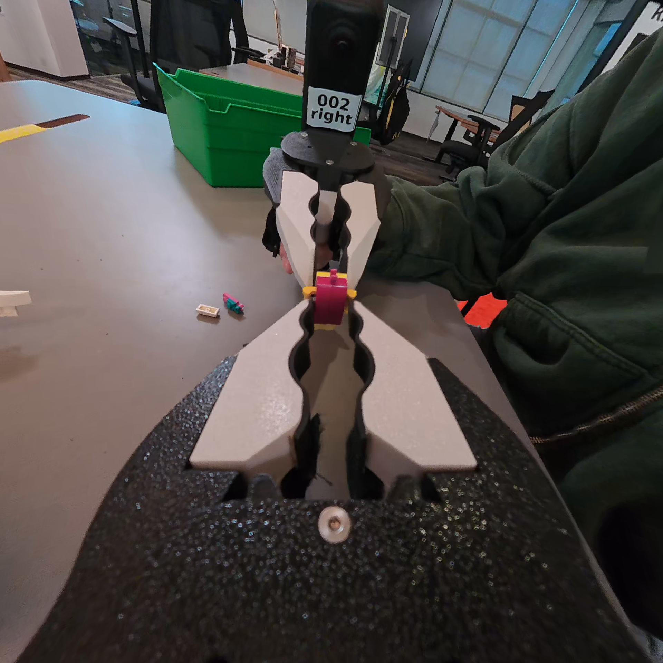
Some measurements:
Query: When you look at this picture and think about how far things are from the camera, which would you say is nearer, the point at 628,288 or the point at 348,117?
Result: the point at 628,288
Query: How far does the point at 163,428 lie from the point of view of this shot?
Result: 7.1cm
Query: For the log: distance between the point at 348,117 and the point at 590,36?
Result: 779.9cm
Query: Tell me the distance from the camera to the point at 590,36.
Result: 464.3cm
Query: The point at 392,151 farther than the point at 184,572 by?
Result: 438.0cm
